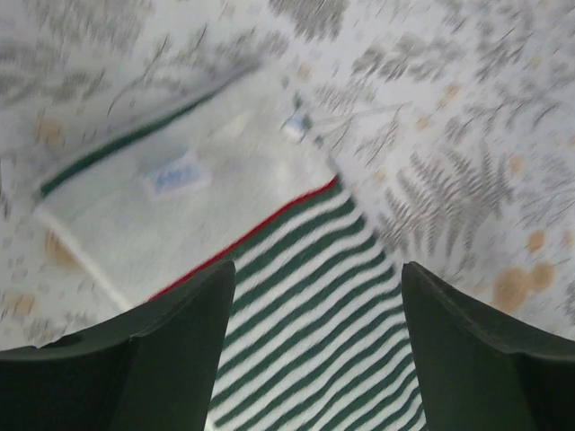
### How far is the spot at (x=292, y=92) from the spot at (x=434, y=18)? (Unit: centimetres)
14

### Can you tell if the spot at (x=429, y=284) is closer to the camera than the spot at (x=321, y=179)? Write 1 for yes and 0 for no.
1

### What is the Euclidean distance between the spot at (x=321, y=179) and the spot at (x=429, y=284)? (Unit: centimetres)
19

